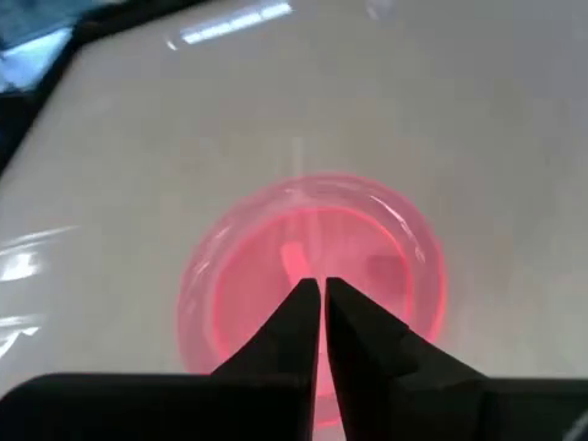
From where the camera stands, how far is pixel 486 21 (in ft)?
1.087

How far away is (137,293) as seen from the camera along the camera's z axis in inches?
10.85

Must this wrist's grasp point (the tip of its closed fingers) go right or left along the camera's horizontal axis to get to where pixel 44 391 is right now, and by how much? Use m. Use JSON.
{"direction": "left", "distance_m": 0.029}

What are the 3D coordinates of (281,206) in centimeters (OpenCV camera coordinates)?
(-0.9, -1.0, 28.2)

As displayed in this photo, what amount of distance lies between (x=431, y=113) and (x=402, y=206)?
0.085m

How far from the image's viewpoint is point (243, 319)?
0.784 ft

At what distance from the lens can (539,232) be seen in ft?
0.708

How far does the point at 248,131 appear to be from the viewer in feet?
1.125

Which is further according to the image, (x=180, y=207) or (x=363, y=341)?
(x=180, y=207)

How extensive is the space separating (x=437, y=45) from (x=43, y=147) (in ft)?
1.397

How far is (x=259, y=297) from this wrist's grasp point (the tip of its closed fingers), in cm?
14.1

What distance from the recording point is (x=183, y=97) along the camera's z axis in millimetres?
410

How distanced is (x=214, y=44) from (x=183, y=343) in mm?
351

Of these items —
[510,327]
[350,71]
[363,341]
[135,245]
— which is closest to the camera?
[363,341]

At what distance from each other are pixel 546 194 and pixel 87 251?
0.327 meters

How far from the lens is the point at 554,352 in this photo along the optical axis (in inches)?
7.15

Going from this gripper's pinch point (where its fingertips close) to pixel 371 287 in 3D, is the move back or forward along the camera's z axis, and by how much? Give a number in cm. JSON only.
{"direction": "forward", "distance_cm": 11.7}

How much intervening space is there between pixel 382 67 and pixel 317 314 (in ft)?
0.992

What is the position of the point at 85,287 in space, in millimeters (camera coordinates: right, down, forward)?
(-159, 51, 295)

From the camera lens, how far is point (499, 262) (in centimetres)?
21.3

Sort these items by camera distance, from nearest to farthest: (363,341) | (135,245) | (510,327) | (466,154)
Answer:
(363,341) → (510,327) → (466,154) → (135,245)

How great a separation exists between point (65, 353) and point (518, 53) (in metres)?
0.390

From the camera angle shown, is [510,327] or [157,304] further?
[157,304]

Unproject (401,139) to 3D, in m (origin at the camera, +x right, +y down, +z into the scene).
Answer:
(0.076, -0.058, 0.285)

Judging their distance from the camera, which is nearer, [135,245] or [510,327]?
[510,327]

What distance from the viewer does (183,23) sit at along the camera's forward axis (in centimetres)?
51.6

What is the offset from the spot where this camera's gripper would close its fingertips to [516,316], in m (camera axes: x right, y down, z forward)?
(0.102, 0.027, 0.085)
